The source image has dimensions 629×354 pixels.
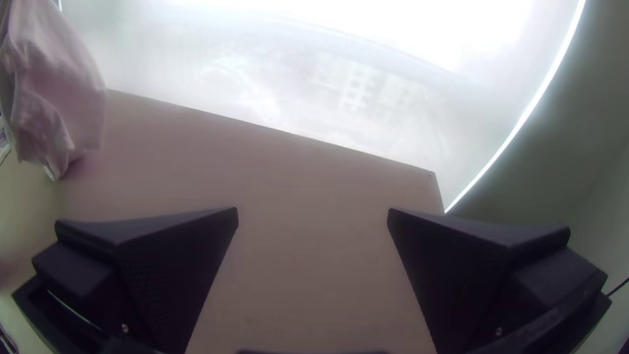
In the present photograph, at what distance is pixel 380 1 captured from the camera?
0.453 meters

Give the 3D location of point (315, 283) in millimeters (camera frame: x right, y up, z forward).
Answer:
(1, -166, 353)

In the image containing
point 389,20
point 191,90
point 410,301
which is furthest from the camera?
point 191,90

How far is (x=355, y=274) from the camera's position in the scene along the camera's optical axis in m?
0.375

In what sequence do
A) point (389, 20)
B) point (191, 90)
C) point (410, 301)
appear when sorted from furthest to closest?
point (191, 90) > point (389, 20) > point (410, 301)

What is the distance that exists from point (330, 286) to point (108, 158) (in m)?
0.502

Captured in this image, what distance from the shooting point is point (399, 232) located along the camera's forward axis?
0.099 meters

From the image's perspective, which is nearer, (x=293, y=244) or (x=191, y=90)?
(x=293, y=244)

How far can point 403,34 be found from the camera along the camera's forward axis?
50.1cm

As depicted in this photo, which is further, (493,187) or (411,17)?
(493,187)

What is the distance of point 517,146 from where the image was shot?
60.6 centimetres

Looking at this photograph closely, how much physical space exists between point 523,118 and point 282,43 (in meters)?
0.782

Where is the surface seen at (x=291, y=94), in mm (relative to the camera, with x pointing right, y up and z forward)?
(-65, 235, 667)

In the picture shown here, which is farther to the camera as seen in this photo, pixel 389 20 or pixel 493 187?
pixel 493 187

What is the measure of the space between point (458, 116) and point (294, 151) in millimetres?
502

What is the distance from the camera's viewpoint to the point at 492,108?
576mm

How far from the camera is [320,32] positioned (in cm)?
53.2

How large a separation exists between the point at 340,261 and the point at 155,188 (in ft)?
1.151

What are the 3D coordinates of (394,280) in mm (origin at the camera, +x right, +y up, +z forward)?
(137, -181, 380)

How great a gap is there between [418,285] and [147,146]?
53.4 centimetres

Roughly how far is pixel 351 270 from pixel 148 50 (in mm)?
858

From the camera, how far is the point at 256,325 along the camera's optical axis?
0.956 ft

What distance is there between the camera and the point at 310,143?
21.58 inches
